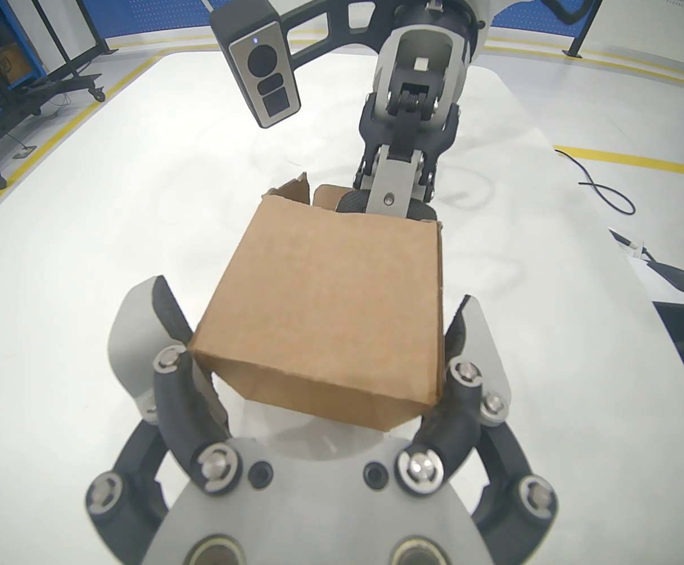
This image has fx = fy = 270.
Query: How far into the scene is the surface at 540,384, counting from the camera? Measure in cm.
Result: 16.7
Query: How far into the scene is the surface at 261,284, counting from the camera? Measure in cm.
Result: 9.9
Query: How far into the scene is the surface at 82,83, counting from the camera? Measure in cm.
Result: 164.2
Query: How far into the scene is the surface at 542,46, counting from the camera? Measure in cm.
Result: 244.1
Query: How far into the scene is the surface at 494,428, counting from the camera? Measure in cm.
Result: 7.9
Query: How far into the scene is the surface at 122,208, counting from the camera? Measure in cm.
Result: 23.0
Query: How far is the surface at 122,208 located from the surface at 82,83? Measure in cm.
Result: 254.7
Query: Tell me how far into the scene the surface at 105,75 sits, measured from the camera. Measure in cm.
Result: 203.4
